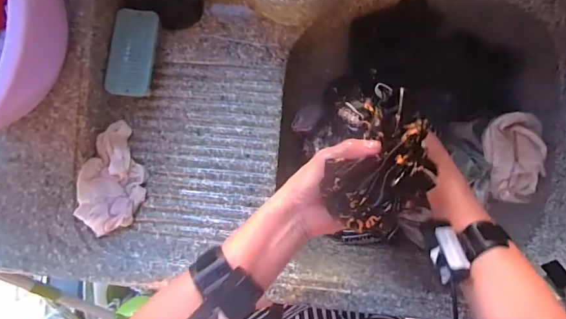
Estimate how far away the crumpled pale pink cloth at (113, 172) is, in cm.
58.2
